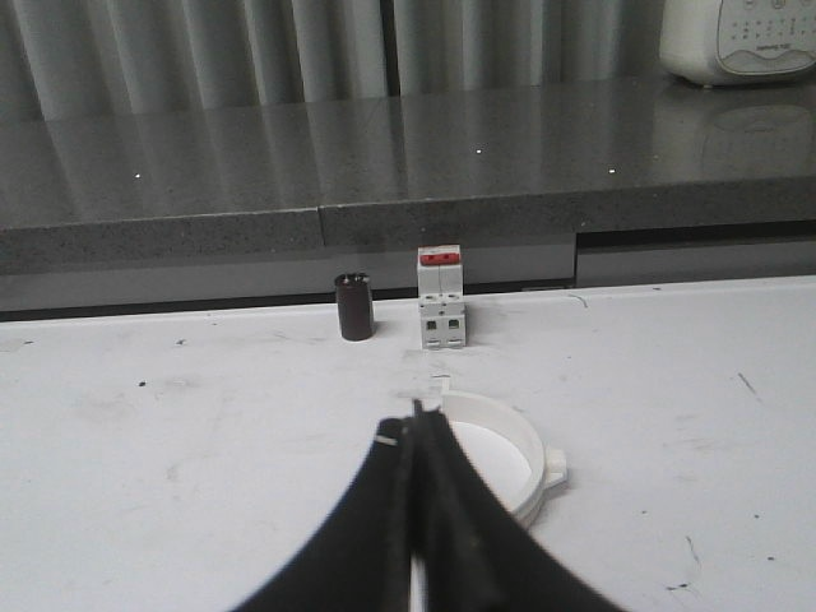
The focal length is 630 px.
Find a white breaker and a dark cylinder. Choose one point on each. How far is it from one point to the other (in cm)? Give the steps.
White breaker: at (437, 262), depth ~ 48.9 cm
Dark cylinder: at (352, 287), depth ~ 50.6 cm
Gap in the image plane ~ 7.1 cm
Depth gap = 50.6 - 48.9 = 1.7 cm
Straight-line distance = sqrt(gap in the image plane**2 + depth gap**2) = sqrt(7.1**2 + 1.7**2) = 7.3 cm
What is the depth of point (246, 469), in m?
0.394
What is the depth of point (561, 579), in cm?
6.5
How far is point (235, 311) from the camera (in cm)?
59.5
